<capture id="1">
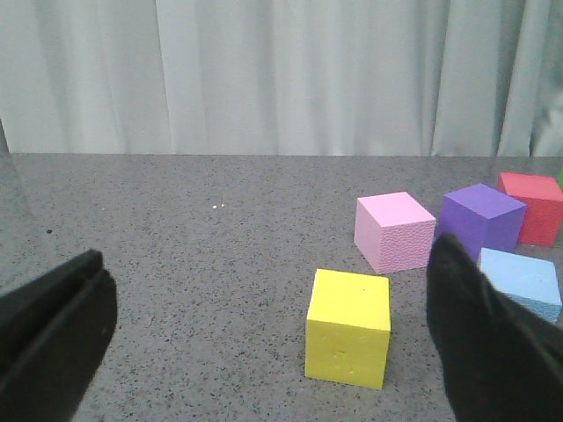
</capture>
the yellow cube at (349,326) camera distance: 31.2 centimetres
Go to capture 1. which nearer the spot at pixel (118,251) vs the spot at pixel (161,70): the spot at pixel (118,251)
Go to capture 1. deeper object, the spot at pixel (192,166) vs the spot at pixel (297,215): the spot at pixel (192,166)
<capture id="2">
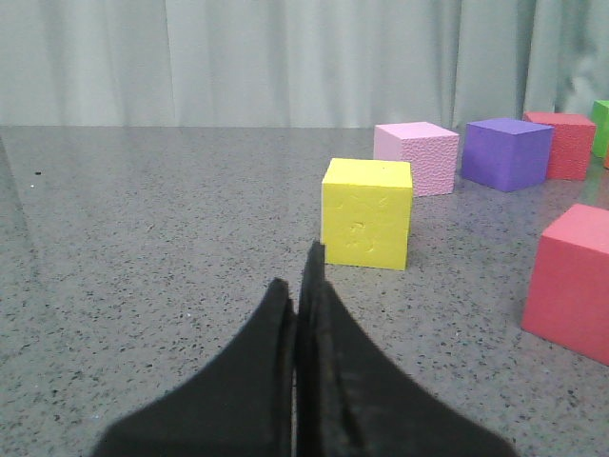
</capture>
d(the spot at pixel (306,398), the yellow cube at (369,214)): 22.8 centimetres
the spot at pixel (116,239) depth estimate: 37.6 centimetres
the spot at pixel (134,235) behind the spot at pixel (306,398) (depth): 28.8 centimetres
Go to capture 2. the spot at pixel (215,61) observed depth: 73.3 centimetres
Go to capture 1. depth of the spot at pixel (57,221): 56.6 centimetres
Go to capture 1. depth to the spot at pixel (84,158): 75.0 centimetres
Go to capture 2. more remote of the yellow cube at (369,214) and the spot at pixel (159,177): the spot at pixel (159,177)
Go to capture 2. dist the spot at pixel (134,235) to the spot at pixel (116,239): 1.4 centimetres
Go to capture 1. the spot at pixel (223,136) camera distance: 74.7 centimetres
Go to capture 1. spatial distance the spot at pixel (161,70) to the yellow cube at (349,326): 54.6 centimetres
